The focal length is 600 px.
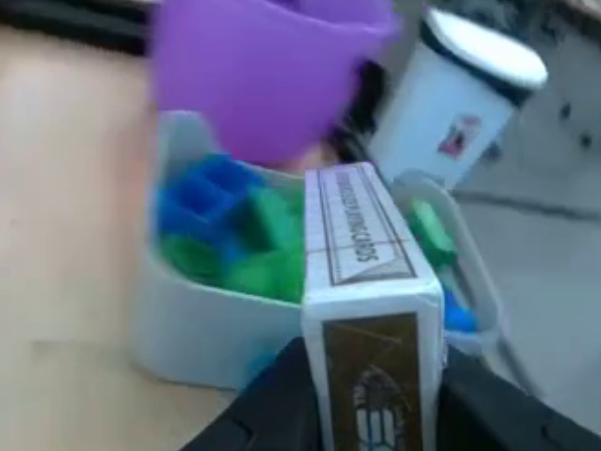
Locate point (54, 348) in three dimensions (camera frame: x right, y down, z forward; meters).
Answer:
(-0.123, 0.062, 0.296)

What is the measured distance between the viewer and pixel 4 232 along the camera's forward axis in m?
0.337

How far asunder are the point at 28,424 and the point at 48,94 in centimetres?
26.9

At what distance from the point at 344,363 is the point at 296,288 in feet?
0.658

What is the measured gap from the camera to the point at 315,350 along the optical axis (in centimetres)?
8.4

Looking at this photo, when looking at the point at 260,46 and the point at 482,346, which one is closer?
the point at 482,346

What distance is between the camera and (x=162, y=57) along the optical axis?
44.1 centimetres

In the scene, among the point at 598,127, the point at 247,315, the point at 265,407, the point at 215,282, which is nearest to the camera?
the point at 265,407

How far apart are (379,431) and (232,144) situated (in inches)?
14.90

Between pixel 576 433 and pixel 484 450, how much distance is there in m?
0.011

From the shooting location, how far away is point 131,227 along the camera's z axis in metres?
0.380

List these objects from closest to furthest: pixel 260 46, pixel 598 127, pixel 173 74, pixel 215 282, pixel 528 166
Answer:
pixel 215 282 → pixel 260 46 → pixel 173 74 → pixel 528 166 → pixel 598 127

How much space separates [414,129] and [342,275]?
2.016m

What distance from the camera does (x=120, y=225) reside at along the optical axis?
377mm

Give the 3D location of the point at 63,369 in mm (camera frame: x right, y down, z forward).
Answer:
(-116, 70, 290)

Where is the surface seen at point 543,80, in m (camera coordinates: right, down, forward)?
(0.813, -0.485, 2.008)

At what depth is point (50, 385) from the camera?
0.281 m

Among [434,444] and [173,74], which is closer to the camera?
[434,444]

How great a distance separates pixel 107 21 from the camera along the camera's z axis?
0.528 metres

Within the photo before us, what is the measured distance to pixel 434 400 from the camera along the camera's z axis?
8.4cm

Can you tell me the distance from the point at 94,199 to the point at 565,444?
362mm

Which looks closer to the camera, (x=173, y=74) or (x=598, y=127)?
(x=173, y=74)

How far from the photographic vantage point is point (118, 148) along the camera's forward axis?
433mm
